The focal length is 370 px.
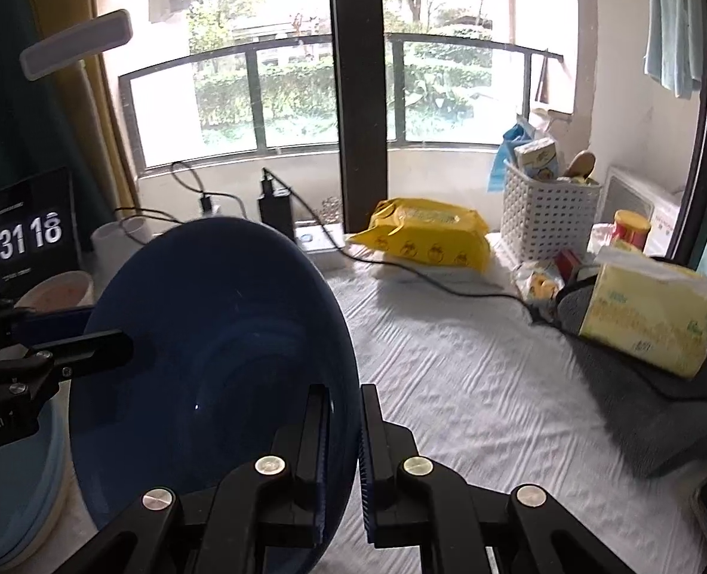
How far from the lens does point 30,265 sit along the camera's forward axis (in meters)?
0.384

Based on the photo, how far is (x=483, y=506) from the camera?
65 millimetres

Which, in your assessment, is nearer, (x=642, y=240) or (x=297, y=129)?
(x=642, y=240)

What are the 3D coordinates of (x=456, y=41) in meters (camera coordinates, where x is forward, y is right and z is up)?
(1.591, 0.559, 1.312)

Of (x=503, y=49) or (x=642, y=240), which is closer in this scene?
(x=642, y=240)

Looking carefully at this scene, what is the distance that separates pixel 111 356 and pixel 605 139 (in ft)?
7.932

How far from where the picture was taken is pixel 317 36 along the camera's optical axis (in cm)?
155.1

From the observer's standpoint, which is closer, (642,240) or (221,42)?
(642,240)

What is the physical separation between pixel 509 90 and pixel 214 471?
2.222m

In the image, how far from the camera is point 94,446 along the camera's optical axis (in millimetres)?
127

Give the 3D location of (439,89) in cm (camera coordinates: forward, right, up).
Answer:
(175.1, 47.3, 106.9)

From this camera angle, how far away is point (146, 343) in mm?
156

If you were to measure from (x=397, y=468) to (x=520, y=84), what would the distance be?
2.250m

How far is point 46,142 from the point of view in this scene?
35.7 centimetres

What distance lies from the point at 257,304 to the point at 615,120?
7.819 feet

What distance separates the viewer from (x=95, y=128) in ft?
1.213

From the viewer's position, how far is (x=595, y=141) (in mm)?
1705

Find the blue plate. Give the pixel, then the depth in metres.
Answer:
(214, 373), 0.159 metres
